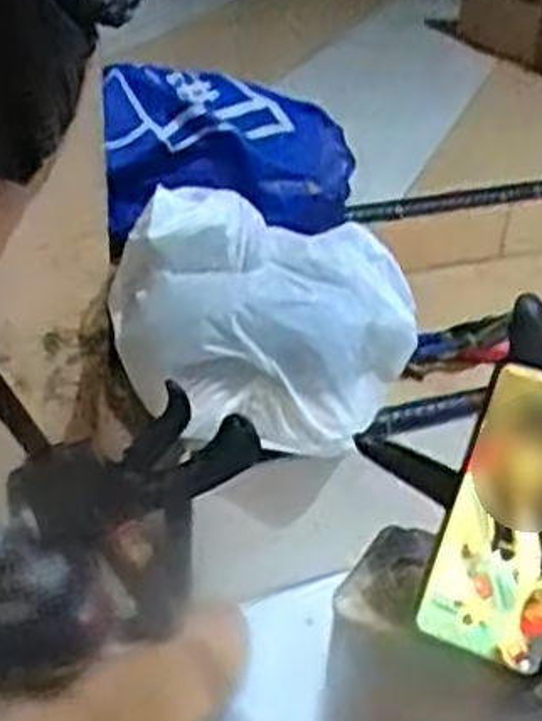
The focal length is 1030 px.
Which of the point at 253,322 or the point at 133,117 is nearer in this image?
the point at 253,322

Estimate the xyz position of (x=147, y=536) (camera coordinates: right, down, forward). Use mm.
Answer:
(-108, 154, 887)

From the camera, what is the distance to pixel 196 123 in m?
1.06

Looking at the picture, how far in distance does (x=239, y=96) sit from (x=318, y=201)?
0.14 metres

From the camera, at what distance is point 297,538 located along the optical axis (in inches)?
36.84

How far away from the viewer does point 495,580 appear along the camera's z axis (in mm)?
554

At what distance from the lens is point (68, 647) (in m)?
0.75

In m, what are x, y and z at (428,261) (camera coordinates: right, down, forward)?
(0.184, -0.114, 1.228)

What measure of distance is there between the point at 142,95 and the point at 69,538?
20.15 inches

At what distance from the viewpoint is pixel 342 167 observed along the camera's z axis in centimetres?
111.5

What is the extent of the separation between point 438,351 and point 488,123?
77.9 centimetres

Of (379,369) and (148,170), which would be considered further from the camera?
(148,170)

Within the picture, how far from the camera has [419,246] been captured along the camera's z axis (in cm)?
122.0

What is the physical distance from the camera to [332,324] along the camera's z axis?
0.83m

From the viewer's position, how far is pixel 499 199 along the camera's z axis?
1277 millimetres

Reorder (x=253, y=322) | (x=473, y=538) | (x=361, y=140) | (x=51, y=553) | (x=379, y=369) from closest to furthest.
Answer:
(x=473, y=538), (x=51, y=553), (x=253, y=322), (x=379, y=369), (x=361, y=140)

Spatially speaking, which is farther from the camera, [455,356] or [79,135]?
[455,356]

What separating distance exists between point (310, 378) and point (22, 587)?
279 mm

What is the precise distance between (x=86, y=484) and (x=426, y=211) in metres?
0.66

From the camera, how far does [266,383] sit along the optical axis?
0.85 meters

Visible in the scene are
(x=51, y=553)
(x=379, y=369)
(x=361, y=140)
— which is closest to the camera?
(x=51, y=553)

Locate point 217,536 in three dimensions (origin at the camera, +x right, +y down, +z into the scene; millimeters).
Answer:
(-48, 160, 925)

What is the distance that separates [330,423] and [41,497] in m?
0.25
